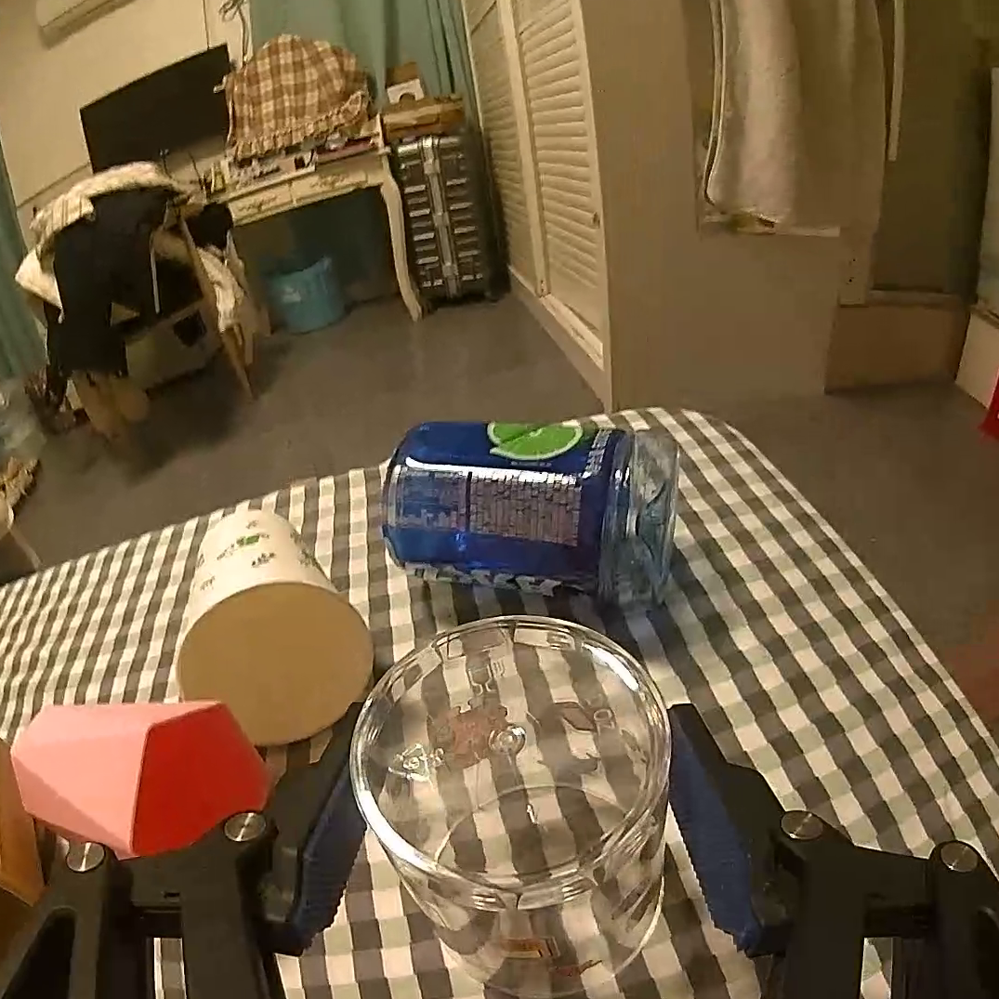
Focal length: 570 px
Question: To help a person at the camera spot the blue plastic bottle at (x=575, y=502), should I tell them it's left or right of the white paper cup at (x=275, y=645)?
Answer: Right

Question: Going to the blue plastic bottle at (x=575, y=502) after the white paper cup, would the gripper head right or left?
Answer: Right

